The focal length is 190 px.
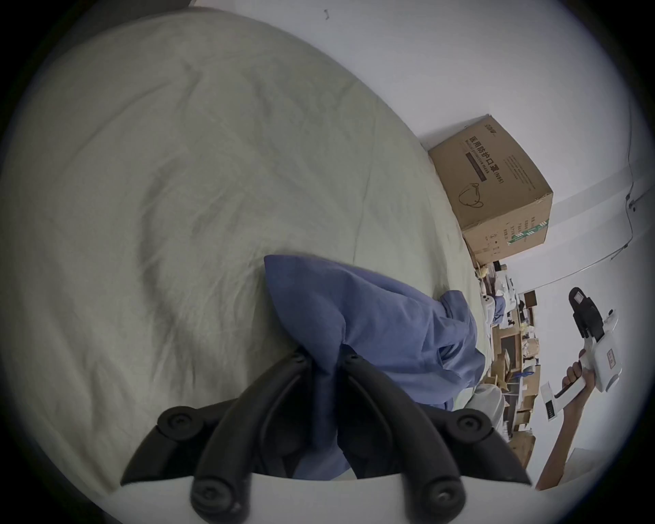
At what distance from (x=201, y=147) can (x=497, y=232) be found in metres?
1.041

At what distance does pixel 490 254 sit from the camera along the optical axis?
861mm

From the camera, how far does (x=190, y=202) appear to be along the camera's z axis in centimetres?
9.2

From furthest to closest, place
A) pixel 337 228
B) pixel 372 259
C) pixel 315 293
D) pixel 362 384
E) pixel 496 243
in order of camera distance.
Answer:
pixel 496 243
pixel 372 259
pixel 337 228
pixel 315 293
pixel 362 384

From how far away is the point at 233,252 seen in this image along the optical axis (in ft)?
0.340

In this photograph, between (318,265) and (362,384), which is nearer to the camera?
(362,384)

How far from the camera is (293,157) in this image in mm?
160

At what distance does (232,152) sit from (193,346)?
0.432ft

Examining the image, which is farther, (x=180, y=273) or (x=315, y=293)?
(x=315, y=293)

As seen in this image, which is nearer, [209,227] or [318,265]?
[209,227]

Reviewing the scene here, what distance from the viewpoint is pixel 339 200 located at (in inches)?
7.22

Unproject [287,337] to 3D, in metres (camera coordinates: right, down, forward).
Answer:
(-0.024, 0.045, 0.109)

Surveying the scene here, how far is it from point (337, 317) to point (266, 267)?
5.2cm

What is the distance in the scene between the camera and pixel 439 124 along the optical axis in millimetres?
781

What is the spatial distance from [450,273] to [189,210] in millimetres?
450

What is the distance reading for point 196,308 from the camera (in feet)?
0.269

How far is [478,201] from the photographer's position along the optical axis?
0.671 m

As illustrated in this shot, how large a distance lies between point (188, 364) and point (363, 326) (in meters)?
0.106

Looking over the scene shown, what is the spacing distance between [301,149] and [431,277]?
10.39 inches

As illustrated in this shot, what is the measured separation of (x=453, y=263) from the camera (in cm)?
42.1

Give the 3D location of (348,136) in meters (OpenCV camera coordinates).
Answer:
(0.031, -0.188, 0.250)

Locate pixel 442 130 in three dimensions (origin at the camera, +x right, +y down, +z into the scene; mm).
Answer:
(664, -762, 818)

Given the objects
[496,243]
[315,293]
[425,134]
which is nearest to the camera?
[315,293]
